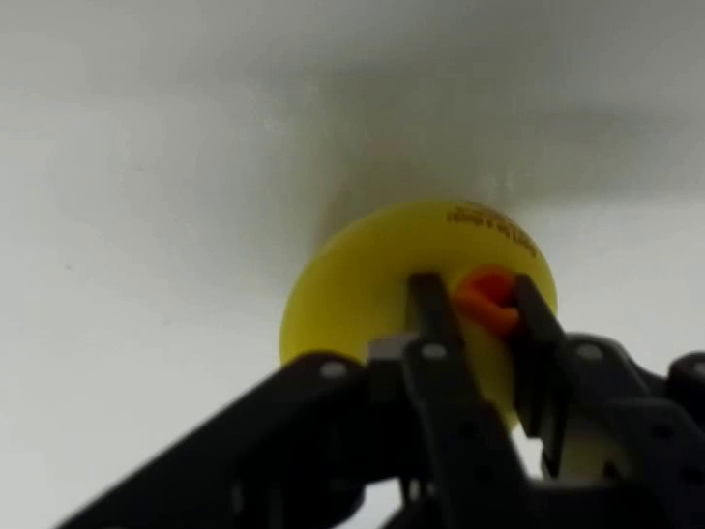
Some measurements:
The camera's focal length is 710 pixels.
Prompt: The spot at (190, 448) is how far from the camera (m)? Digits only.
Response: 0.101

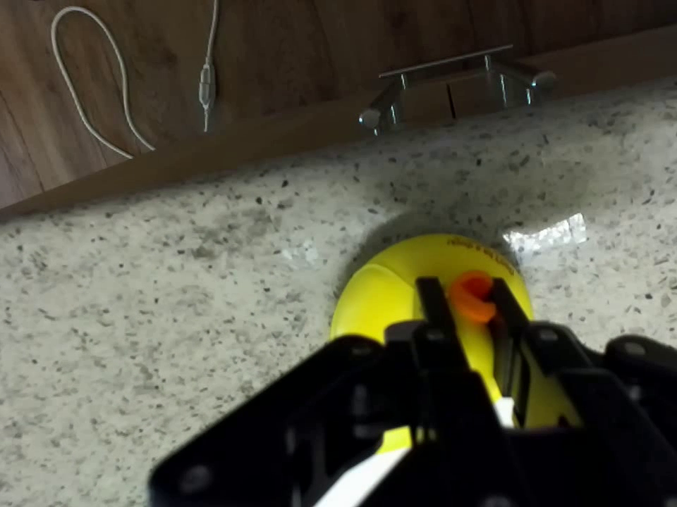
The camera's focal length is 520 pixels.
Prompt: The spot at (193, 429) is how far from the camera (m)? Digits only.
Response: 0.255

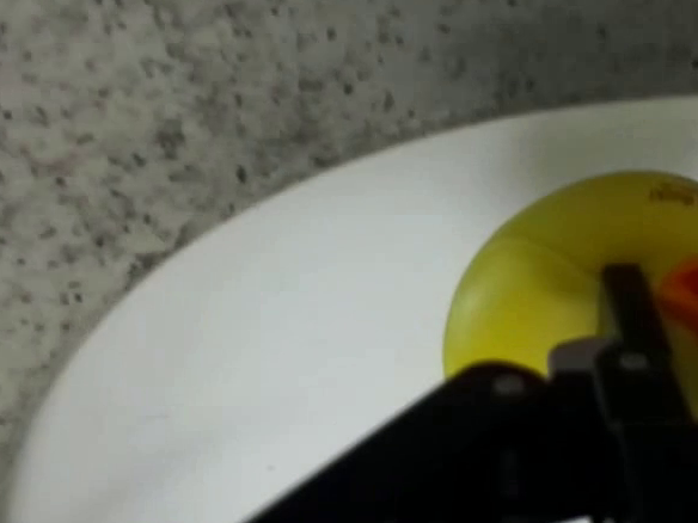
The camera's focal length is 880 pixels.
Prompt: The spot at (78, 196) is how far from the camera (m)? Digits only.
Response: 0.221

